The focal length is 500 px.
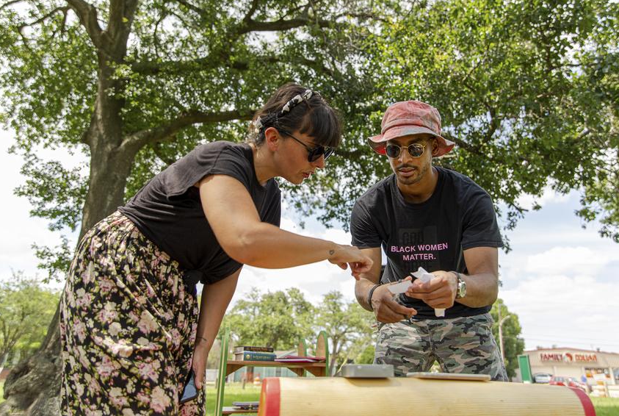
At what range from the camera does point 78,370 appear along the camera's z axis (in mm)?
1770

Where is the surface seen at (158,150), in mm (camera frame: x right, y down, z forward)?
(-3983, -1519, 13143)

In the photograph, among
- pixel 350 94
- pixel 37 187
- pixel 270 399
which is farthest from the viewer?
pixel 37 187

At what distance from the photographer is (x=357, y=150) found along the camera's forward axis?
10132 mm

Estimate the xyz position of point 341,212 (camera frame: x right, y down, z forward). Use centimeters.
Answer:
(70, 11, 1112)

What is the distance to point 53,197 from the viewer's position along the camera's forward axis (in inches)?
526

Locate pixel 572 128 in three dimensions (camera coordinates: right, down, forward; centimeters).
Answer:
(442, -133, 839)

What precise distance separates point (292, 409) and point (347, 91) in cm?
910

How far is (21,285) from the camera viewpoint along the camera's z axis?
4318 cm

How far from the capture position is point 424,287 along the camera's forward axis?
2202 millimetres

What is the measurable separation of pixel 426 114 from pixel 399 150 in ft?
0.89

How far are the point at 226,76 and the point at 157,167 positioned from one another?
4426 millimetres

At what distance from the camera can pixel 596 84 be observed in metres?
8.27

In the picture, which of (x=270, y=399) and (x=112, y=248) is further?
(x=112, y=248)

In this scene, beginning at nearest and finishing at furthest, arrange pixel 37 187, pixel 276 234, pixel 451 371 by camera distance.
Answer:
pixel 276 234
pixel 451 371
pixel 37 187

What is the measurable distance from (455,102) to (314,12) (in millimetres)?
4321

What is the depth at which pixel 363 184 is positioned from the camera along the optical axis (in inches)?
435

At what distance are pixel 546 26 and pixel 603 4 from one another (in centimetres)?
90

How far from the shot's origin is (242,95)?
1088 cm

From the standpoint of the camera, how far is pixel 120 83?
1090 centimetres

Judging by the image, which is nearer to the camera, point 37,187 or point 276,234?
point 276,234

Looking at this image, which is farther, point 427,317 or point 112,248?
point 427,317

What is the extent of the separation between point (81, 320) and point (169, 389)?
401mm
